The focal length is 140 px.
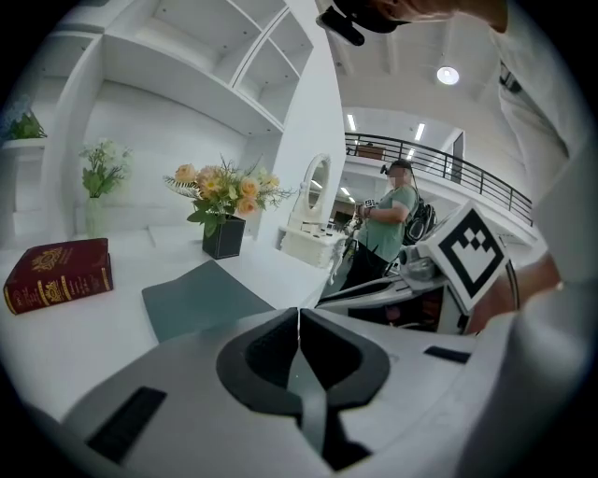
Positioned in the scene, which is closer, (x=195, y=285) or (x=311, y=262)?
(x=195, y=285)

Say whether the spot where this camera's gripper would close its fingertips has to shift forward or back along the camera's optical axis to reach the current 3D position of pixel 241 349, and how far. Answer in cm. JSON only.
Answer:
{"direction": "back", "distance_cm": 6.3}

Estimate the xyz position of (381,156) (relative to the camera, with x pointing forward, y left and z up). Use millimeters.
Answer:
(3478, -2462, 2436)

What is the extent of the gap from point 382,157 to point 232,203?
4.76 m

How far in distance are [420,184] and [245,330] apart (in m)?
4.75

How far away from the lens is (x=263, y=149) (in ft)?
1.94

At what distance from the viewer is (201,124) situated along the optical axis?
1.408ft

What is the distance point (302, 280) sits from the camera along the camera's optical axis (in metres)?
0.40

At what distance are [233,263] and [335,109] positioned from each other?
2.01 m

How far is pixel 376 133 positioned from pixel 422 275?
5.72 m

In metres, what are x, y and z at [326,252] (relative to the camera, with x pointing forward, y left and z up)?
(1.140, -0.231, -0.115)

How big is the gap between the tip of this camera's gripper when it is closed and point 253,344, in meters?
0.06

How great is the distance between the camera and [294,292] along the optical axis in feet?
1.08

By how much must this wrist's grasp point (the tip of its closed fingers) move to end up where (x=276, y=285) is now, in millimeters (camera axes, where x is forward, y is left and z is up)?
(229, 63, -63)

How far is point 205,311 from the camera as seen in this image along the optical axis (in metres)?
0.19

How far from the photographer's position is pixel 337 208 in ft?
16.90

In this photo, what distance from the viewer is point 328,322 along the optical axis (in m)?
0.08

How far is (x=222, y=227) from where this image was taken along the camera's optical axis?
0.35 metres

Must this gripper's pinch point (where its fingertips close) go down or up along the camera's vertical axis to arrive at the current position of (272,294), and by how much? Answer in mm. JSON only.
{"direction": "down", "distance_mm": 70}

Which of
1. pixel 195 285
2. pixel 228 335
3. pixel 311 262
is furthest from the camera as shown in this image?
pixel 311 262

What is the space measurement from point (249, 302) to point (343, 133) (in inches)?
94.28

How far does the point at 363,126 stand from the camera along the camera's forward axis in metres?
3.91

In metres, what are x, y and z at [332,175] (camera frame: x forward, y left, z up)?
(1.845, -0.472, 0.889)

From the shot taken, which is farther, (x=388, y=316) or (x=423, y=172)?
(x=423, y=172)

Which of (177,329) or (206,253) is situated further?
(206,253)

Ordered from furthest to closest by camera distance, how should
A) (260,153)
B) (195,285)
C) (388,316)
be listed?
1. (260,153)
2. (195,285)
3. (388,316)

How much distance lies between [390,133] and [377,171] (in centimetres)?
181.6
